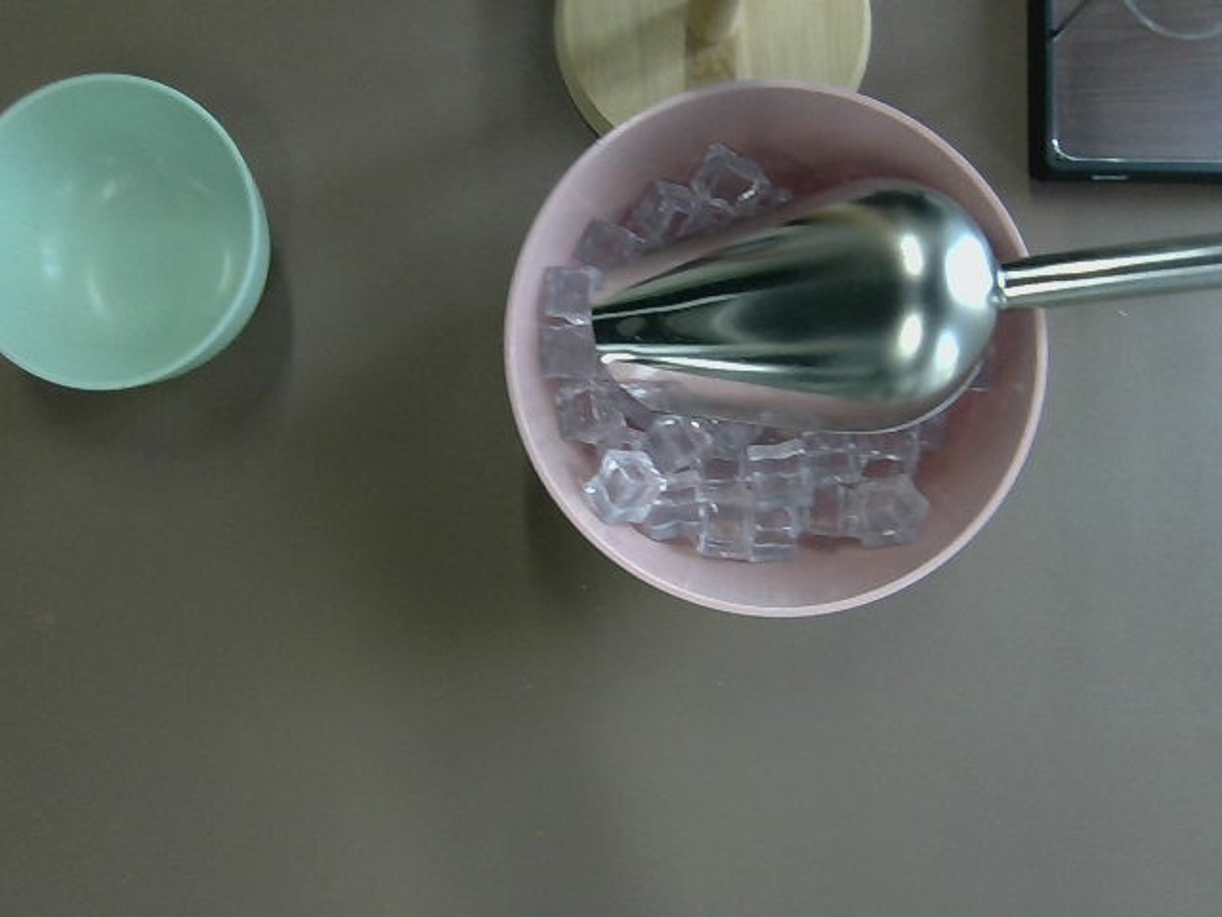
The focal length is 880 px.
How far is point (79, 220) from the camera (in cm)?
41.1
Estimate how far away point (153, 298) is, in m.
0.426
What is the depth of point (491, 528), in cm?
42.6
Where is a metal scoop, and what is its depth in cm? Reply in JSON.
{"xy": [846, 316], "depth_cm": 32.0}
